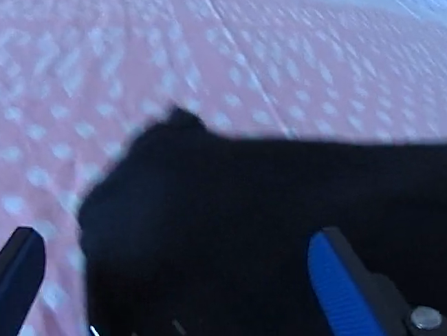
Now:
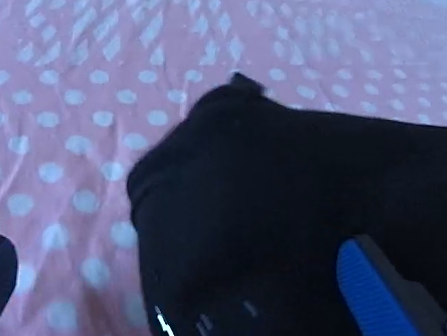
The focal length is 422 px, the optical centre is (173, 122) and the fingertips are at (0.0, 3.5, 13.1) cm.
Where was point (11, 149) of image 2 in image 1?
out of view
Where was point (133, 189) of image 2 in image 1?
[83, 219]
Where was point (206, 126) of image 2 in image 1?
[144, 158]
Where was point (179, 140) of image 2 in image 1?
[122, 173]
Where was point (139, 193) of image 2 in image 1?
[87, 222]
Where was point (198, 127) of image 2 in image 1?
[137, 160]
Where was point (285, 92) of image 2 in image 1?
[239, 118]
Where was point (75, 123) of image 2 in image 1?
[36, 157]
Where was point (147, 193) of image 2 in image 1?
[95, 221]
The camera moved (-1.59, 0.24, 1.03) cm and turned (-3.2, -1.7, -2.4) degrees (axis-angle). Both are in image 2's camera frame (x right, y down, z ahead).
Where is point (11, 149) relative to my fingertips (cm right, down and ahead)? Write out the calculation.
Match in image 1: out of view, so can't triangulate
Depth by eye ≈ 16.5 cm
Right of the camera ≈ -6.7 cm
Down from the camera ≈ 1.1 cm
From the fingertips = (right, down, depth) − fingertips = (-6.7, 1.1, 16.5) − (0.0, 3.5, 13.1) = (-6.7, -2.4, 3.4) cm
Is that point where the fingertips would close? no
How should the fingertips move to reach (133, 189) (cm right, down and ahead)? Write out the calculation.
Match in image 1: (83, 219)
Lens distortion: too large to triangulate
Depth by eye ≈ 14.1 cm
Right of the camera = (x − centre x) × depth ÷ focal length = (133 − 173) × 14.1 ÷ 422 = -1.3 cm
Down from the camera = (y − centre y) × depth ÷ focal length = (189 − 122) × 14.1 ÷ 422 = 2.2 cm
From the fingertips = (right, down, depth) − fingertips = (-1.3, 2.2, 14.1) − (0.0, 3.5, 13.1) = (-1.3, -1.3, 1.0) cm
Is that point where the fingertips would close? maybe
